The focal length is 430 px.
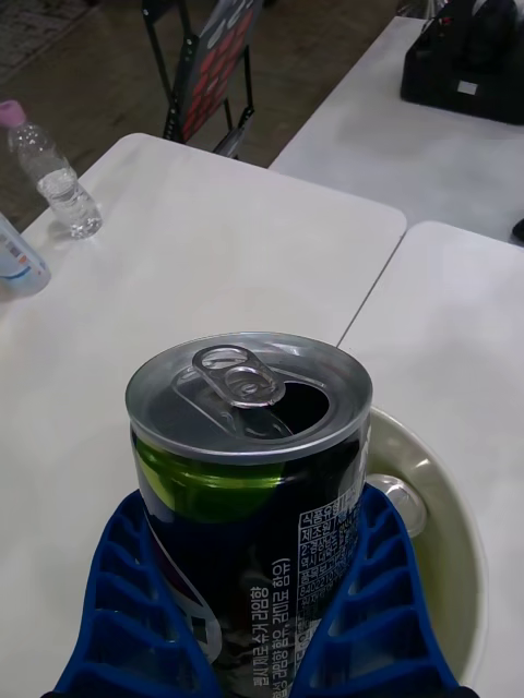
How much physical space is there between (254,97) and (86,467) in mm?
2346

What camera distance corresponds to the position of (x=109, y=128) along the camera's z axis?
2296mm

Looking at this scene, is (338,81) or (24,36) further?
(24,36)

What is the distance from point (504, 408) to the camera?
0.486m

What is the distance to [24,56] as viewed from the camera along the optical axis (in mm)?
2929

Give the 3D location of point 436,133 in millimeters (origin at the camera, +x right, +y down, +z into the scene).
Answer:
(773, -961, 1874)

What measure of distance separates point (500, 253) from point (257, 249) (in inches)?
13.59

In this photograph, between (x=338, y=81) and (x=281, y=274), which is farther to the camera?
(x=338, y=81)

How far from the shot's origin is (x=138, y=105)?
7.745 feet

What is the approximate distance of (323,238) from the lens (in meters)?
0.652

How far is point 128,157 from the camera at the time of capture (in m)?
0.835

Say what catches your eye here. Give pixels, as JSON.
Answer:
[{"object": "can", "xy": [249, 480]}]

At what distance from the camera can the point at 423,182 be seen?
1.745 metres

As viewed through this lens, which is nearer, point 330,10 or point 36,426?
point 36,426

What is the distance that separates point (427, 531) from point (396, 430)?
7.7cm

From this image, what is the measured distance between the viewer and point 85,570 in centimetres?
47.3

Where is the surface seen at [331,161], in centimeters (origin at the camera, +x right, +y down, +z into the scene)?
(31.6, -84.9, 191.2)

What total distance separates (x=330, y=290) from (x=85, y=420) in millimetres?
376
